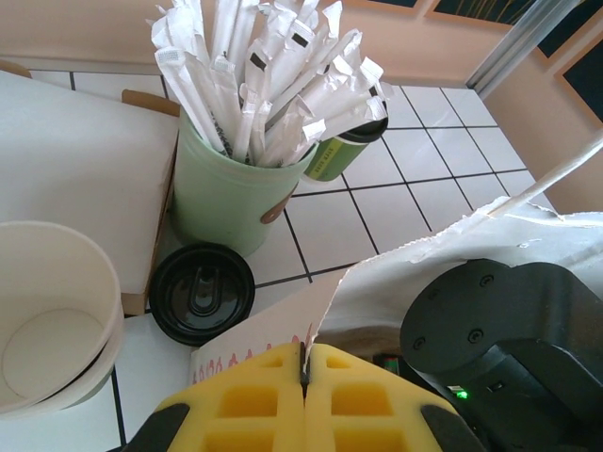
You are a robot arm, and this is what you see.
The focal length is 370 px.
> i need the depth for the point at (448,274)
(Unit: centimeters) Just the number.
17.6
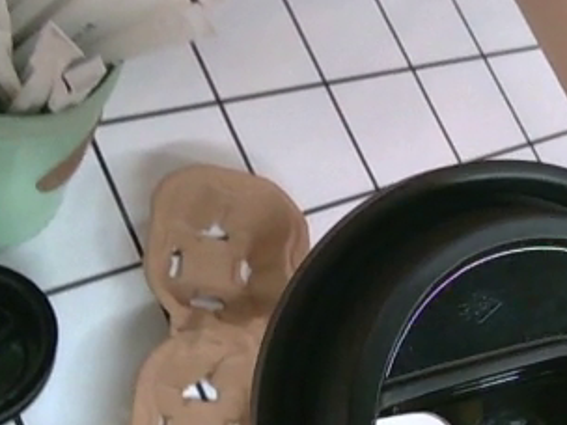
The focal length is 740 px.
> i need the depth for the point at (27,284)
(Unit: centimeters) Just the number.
41.5
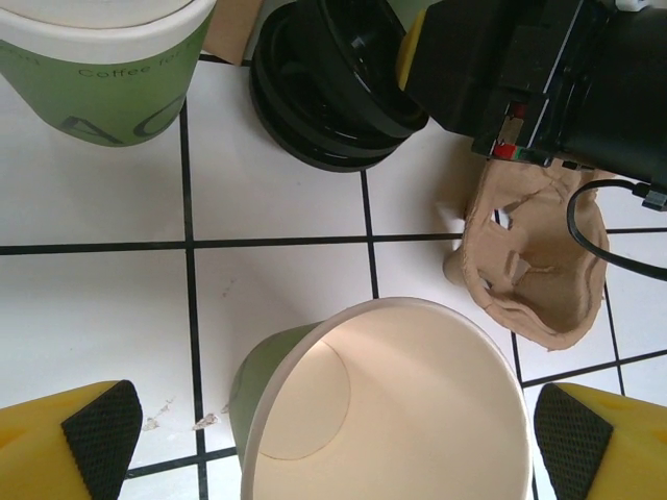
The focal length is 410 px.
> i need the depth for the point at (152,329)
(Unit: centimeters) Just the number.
18.9
